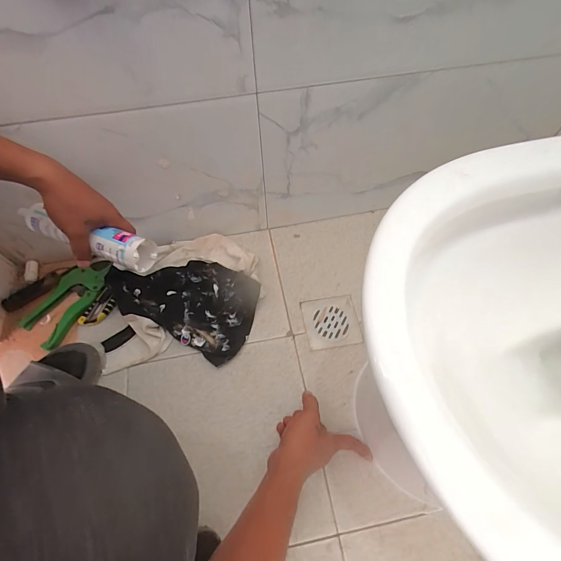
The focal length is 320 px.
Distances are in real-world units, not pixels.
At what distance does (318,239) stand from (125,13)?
18.49 inches

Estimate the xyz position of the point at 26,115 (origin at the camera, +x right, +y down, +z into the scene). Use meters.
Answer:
(-0.338, -0.220, 0.425)

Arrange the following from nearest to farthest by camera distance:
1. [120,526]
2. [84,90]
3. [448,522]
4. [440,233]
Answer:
[120,526]
[440,233]
[84,90]
[448,522]

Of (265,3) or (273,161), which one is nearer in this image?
(265,3)

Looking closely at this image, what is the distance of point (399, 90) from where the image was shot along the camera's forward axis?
0.50m

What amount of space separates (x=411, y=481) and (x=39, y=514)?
49.1cm

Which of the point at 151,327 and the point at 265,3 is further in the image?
the point at 151,327

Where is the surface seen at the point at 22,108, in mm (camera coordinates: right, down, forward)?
(-337, -224, 417)

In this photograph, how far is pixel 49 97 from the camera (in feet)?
1.34

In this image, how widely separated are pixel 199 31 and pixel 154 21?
1.92 inches

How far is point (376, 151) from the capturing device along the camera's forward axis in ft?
1.93

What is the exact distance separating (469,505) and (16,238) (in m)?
0.75

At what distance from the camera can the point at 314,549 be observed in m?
0.44

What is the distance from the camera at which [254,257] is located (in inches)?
25.63

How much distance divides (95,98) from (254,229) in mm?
362

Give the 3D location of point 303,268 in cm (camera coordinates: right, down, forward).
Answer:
(4.7, -2.6, 66.4)

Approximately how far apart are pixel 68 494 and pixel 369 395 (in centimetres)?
47.7

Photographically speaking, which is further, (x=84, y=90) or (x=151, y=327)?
(x=151, y=327)

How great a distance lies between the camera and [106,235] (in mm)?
441

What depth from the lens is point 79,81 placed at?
39.7 centimetres

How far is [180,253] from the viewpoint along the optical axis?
64.9 centimetres

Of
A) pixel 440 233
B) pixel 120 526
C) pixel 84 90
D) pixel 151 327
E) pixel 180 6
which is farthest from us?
pixel 151 327

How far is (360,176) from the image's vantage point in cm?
63.5
